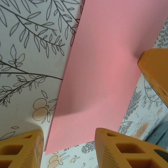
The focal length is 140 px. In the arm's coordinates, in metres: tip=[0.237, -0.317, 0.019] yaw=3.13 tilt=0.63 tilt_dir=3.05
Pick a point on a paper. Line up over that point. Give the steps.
Paper: pixel (109, 70)
Going straight down, the gripper lands at: (60, 126)
Offset right in the picture ≈ 0.047 m
Offset up in the picture ≈ 0.034 m
Picture right, in the arm's axes = (cos(yaw), sin(yaw)) = (cos(3.13), sin(3.13)) = (-1.000, 0.012)
Picture up, in the arm's axes = (-sin(yaw), cos(yaw)) = (-0.012, -1.000)
Move = offset right * picture right + offset up * picture up = 0.047 * (-1.000, 0.012) + 0.034 * (-0.012, -1.000) = (-0.047, -0.033) m
Goal = tip + move = (0.237, -0.317) + (-0.047, -0.033) = (0.190, -0.350) m
Distance to move = sqrt((-0.047)^2 + (-0.033)^2) = 0.057 m
Lined up before moving (within 0.02 m)? 0.057 >= 0.02, so no
